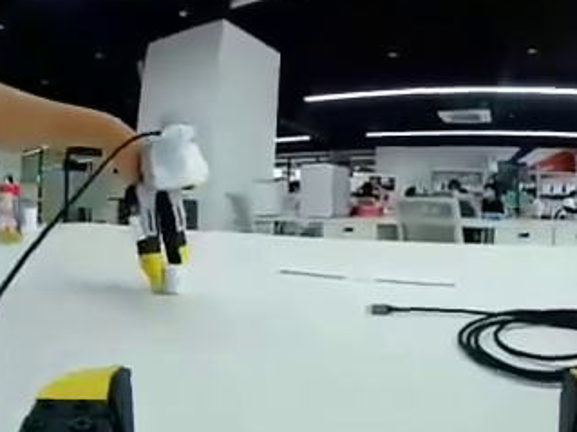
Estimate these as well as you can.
(1) If I drew a straight line from the surface at [268, 53] to the surface at [51, 358], how long would it be?
Solution: 13.9 ft
(2) For this image, determine the depth of the surface at [353, 105].
Solution: 18.4 ft
(3) What's the camera depth reading for the surface at [447, 282]?
Solution: 1.8 ft
